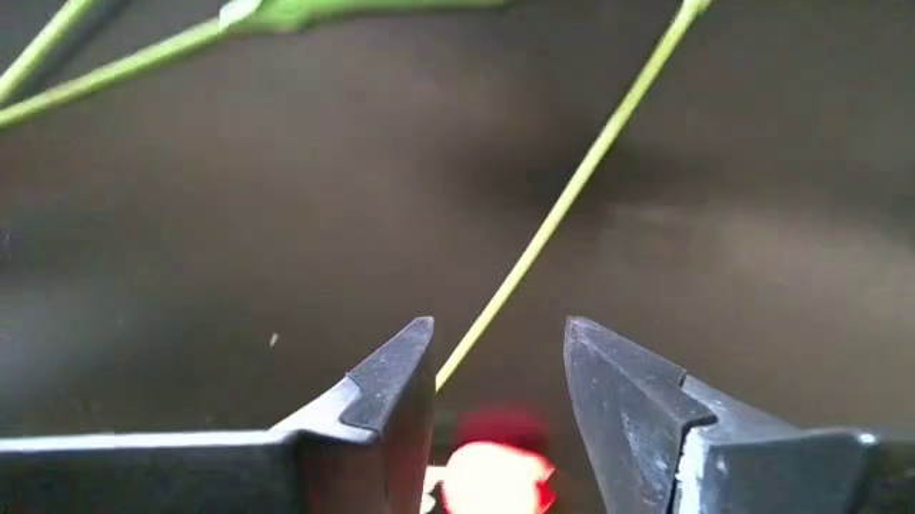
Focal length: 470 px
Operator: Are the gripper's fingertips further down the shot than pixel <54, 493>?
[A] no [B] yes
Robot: A
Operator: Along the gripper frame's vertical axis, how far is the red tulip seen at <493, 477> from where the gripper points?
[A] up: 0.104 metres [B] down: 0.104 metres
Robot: B
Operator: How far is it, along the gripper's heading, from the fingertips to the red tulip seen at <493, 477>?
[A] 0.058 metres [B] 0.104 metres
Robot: A
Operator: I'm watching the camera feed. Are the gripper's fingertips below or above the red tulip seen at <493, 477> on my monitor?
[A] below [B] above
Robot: B
